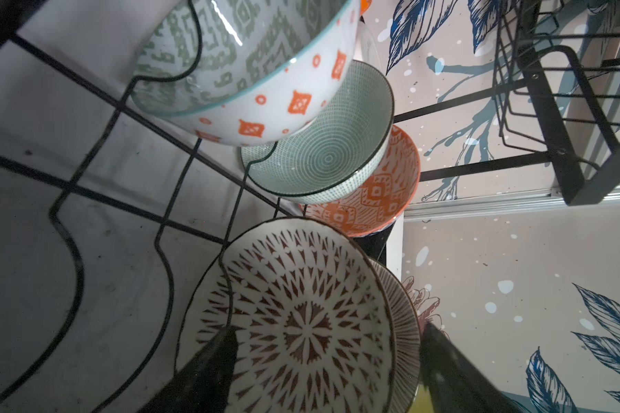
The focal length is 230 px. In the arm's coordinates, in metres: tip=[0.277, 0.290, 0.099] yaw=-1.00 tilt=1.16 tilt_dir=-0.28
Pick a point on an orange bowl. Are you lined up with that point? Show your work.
Orange bowl: at (384, 192)
Going straight down, the gripper lands at: (200, 310)
Offset right in the image ≈ 0.134 m
Offset up in the image ≈ 0.083 m
Image right, in the arm's axes = (cos(yaw), sin(yaw)) = (cos(-1.00), sin(-1.00)) = (0.540, -0.841)
Image up, in the arm's axes = (-sin(yaw), cos(yaw)) = (0.841, 0.540)
Move = offset right * image right + offset up * image up = 0.134 * (0.540, -0.841) + 0.083 * (0.841, 0.540) = (0.142, -0.068) m
Goal = tip + move = (0.277, 0.290) + (0.142, -0.068) = (0.419, 0.222) m
Distance to move = sqrt(0.142^2 + (-0.068)^2) = 0.157 m
Lined up (within 0.02 m)? 0.157 >= 0.02, so no
